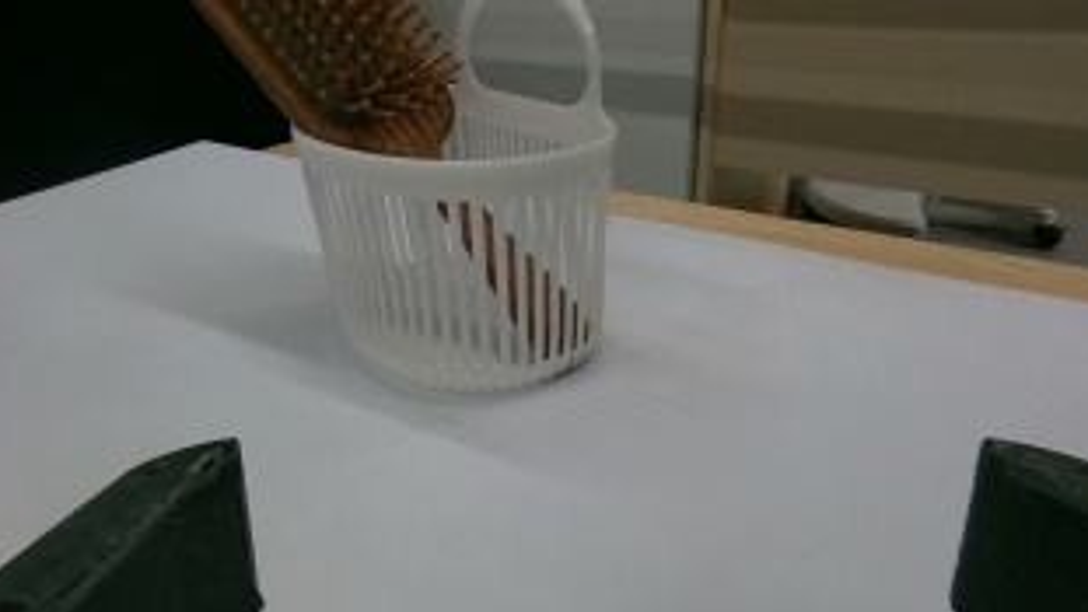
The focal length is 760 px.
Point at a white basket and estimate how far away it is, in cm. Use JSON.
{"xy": [467, 236], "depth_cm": 27.4}
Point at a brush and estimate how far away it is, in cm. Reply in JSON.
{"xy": [348, 61], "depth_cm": 29.4}
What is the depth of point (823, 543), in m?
0.232
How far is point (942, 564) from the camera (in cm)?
22.3
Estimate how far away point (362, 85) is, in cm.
29.8
